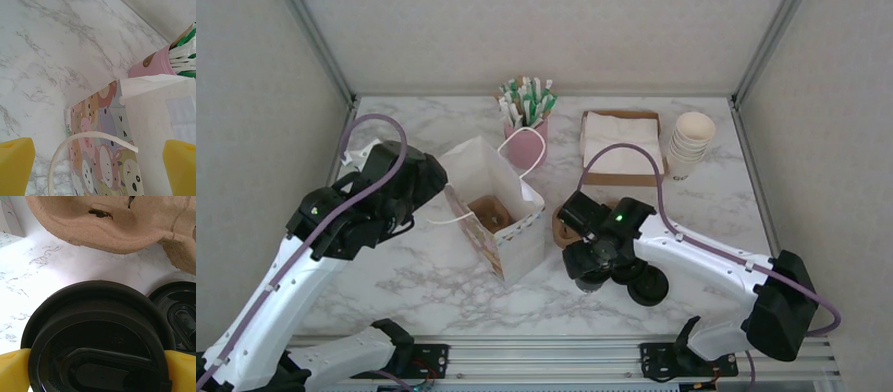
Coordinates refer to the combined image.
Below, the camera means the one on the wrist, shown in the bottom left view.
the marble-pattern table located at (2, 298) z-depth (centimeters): 19.8
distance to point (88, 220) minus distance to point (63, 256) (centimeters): -8.2
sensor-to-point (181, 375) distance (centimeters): 7.1
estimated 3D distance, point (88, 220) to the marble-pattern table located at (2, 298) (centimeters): 15.7
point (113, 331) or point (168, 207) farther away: point (168, 207)
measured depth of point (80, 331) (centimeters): 7.7
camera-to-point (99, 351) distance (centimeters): 7.6
